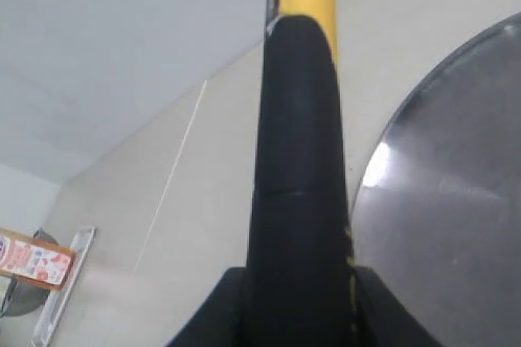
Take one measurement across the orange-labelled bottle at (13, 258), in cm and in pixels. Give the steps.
Physical size ≈ 9.2 cm
Edges: (8, 277), (21, 234)
Size in pixels = √((21 − 8)² + (277 − 234)²) = 45 px
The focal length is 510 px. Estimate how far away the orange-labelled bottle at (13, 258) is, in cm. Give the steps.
Distance from the camera = focal length × physical size ÷ size in pixels = 510 × 9.2 ÷ 45 = 104.3 cm
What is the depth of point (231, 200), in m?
0.558
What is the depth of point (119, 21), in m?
0.793
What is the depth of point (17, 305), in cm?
125.4
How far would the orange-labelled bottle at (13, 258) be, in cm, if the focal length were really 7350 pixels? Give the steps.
Distance from the camera = focal length × physical size ÷ size in pixels = 7350 × 9.2 ÷ 45 = 1502.7 cm
